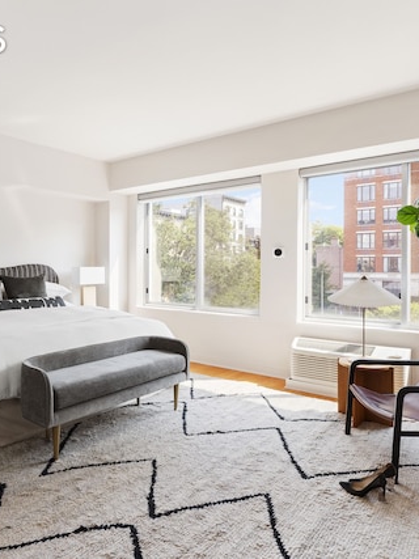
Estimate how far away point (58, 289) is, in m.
4.973
